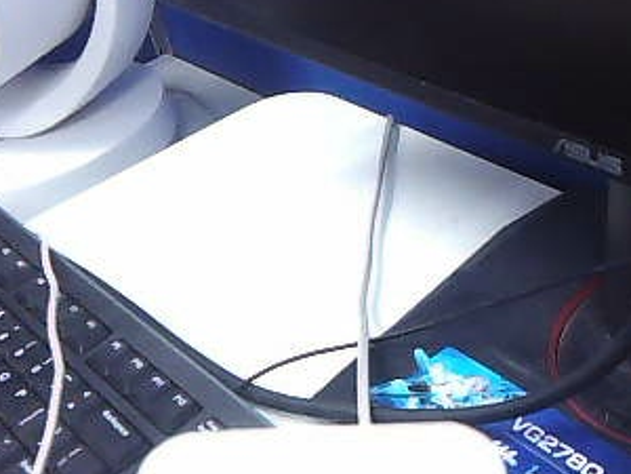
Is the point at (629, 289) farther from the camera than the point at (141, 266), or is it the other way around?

the point at (141, 266)

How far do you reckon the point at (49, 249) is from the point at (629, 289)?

34.6 centimeters

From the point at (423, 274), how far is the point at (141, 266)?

17.4 centimeters

